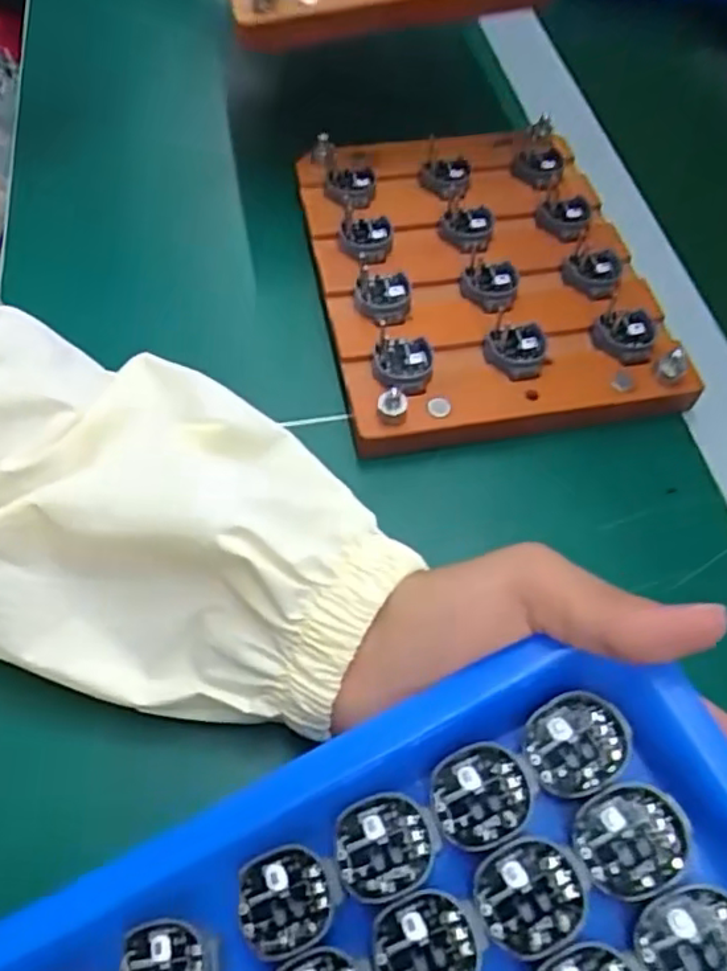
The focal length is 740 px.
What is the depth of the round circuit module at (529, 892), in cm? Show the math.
Edges: (529, 838), (529, 962)
True size ≈ 3.2 cm
Size in the image = 962 − 838 = 124 px
Depth = focal length × true size / size in the image = 740 × 3.2 / 124 = 19.1 cm
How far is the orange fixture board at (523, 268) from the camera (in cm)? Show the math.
Edges: (351, 426), (700, 375)
True size ≈ 16.7 cm
Size in the image = √((700 − 351)² + (426 − 375)²) = 353 px
Depth = focal length × true size / size in the image = 740 × 16.7 / 353 = 35.0 cm
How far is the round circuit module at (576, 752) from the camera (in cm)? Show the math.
Edges: (576, 691), (576, 799)
True size ≈ 3.0 cm
Size in the image = 799 − 691 = 108 px
Depth = focal length × true size / size in the image = 740 × 3.0 / 108 = 20.6 cm
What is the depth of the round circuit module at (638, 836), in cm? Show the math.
Edges: (572, 843), (689, 843)
True size ≈ 3.0 cm
Size in the image = 689 − 572 = 117 px
Depth = focal length × true size / size in the image = 740 × 3.0 / 117 = 19.0 cm
